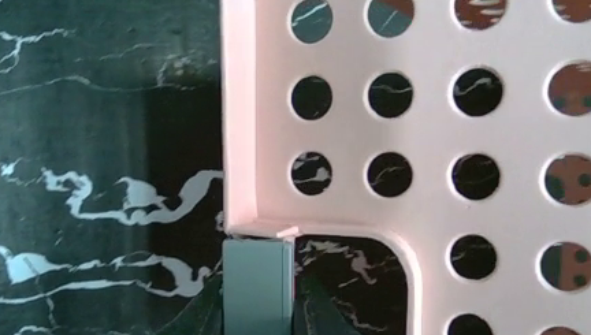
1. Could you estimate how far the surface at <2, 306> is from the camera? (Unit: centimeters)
26.9 centimeters.
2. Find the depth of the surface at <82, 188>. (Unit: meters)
Close to 0.281 meters.
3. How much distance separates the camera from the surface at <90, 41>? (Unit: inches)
About 11.1 inches from the camera.
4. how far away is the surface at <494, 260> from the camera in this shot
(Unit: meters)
Close to 0.119 meters.
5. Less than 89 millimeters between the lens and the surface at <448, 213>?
No.
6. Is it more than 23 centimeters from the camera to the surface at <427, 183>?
No.
